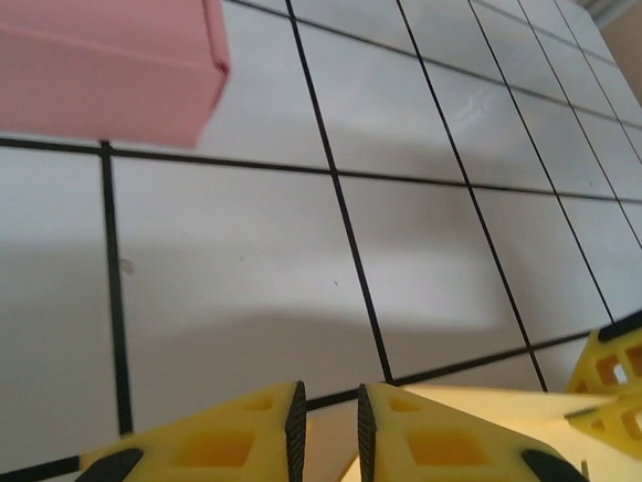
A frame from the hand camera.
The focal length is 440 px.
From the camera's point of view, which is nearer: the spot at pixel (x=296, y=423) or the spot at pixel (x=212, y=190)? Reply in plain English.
In the depth comparison of the spot at pixel (x=296, y=423) and the spot at pixel (x=212, y=190), the closer one is the spot at pixel (x=296, y=423).
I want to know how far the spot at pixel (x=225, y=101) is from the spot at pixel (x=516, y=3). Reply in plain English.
The direct distance between the spot at pixel (x=225, y=101) and the spot at pixel (x=516, y=3) works out to 39.3 cm.
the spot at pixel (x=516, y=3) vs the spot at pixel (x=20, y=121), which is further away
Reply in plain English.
Comparing the spot at pixel (x=20, y=121) and the spot at pixel (x=516, y=3), the more distant object is the spot at pixel (x=516, y=3).
